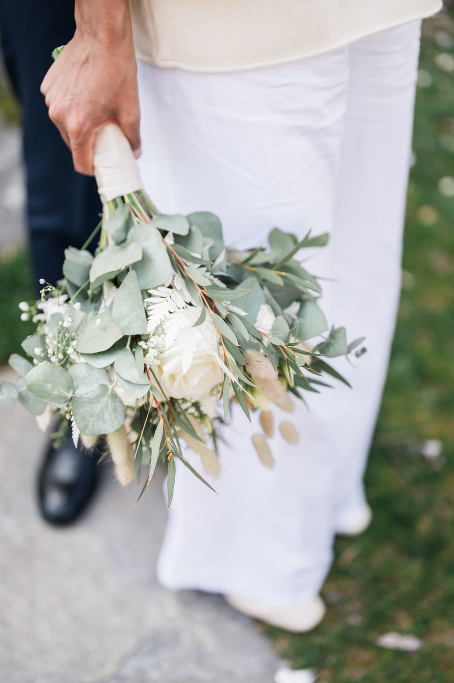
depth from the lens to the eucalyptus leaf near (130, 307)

About 0.980 m from the camera.

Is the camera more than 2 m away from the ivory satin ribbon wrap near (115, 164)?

No.

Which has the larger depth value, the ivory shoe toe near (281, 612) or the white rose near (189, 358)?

I think the ivory shoe toe.

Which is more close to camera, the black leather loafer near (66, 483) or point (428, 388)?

That's the black leather loafer near (66, 483).

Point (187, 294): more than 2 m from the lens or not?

No.

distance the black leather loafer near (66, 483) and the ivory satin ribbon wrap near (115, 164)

roughly 0.697 m

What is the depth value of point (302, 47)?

I'd say 1.051 m.

